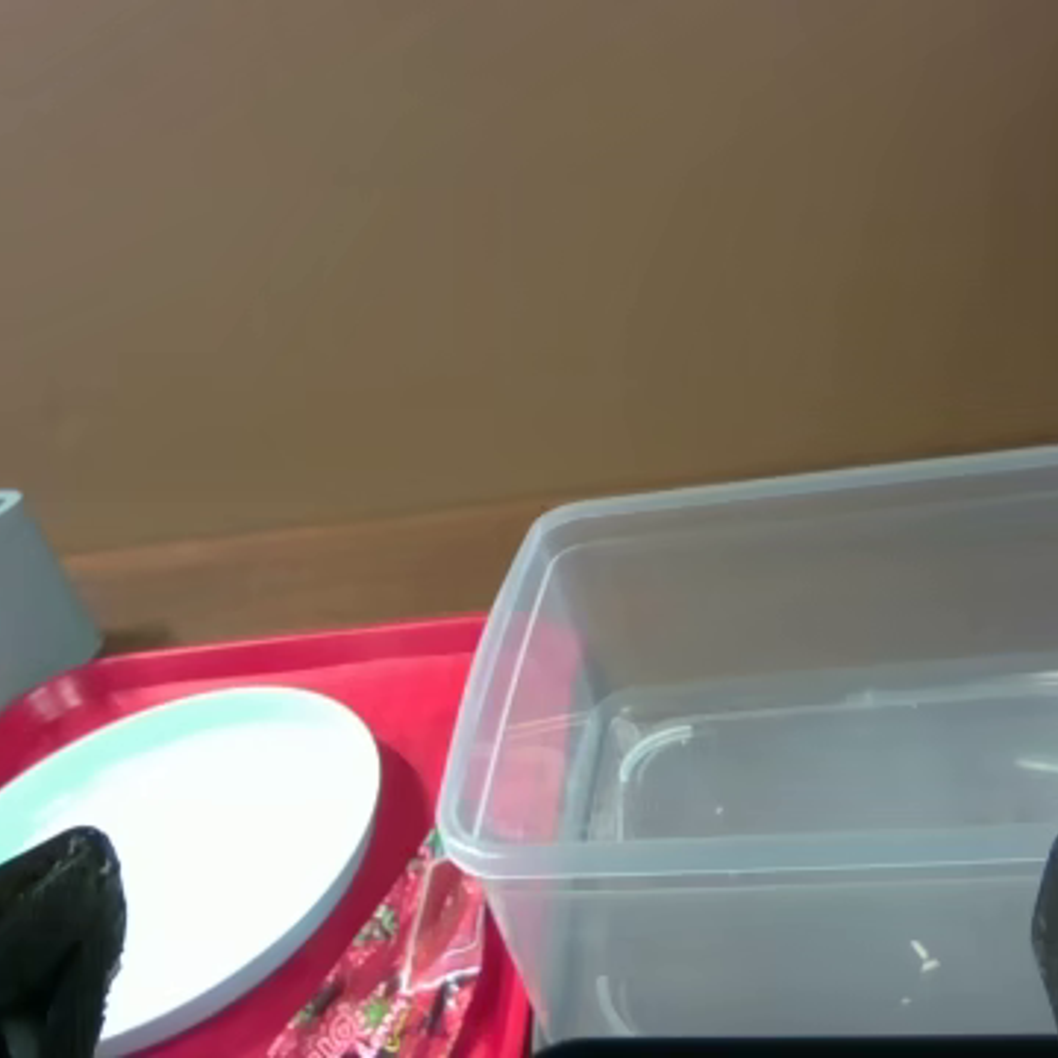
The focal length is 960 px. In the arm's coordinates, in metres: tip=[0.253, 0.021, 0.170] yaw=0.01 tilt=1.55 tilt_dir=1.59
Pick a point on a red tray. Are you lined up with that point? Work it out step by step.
Red tray: pixel (389, 665)
Where the gripper would land, going straight down: below the image
Error right in the image ≈ -0.130 m
Error up in the image ≈ 0.325 m
Image right, in the arm's axes = (cos(yaw), sin(yaw)) = (cos(0.01), sin(0.01)) = (1.000, 0.010)
Image up, in the arm's axes = (-sin(yaw), cos(yaw)) = (-0.010, 1.000)
Move = error right × image right + error up × image up = -0.130 × (1.000, 0.010) + 0.325 × (-0.010, 1.000) = (-0.133, 0.324) m
Goal = tip + move = (0.253, 0.021) + (-0.133, 0.324) = (0.120, 0.345) m
Length of the move = √((-0.133)² + 0.324²) = 0.350 m
Lined up (within 0.02 m)? 0.350 ≥ 0.02, so no
